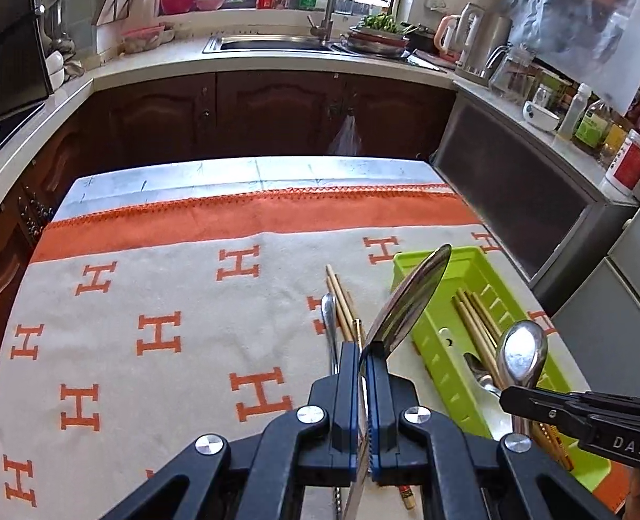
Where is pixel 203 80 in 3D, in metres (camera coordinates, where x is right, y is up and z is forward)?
(-0.315, 0.465, 0.711)

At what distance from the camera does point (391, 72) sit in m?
0.821

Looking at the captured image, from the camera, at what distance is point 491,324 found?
32.0 cm

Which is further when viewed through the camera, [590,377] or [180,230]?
[590,377]

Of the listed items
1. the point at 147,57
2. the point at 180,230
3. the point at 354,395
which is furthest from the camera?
the point at 147,57

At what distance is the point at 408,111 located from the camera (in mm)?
941

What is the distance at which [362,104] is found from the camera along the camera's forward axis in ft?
2.922

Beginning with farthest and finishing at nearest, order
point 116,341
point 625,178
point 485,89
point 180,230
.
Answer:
point 485,89 → point 625,178 → point 180,230 → point 116,341

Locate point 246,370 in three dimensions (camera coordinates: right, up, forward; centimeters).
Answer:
(-6.5, -9.5, 26.3)

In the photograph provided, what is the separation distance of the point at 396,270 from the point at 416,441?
251mm

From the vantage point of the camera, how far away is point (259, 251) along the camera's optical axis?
1.190ft

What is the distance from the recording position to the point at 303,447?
73 millimetres

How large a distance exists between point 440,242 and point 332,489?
336mm

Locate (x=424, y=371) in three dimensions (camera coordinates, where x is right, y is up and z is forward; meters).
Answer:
(0.097, -0.105, 0.281)

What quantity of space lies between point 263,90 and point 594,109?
0.937 metres

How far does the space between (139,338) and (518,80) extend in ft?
3.930

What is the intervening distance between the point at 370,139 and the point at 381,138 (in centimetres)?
3.9

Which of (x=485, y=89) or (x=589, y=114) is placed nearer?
(x=589, y=114)

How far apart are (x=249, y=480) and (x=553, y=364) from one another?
308 mm

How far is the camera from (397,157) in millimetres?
1067

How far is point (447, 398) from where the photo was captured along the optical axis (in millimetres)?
250

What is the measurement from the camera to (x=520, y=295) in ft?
1.201

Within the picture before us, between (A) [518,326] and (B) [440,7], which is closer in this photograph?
(A) [518,326]
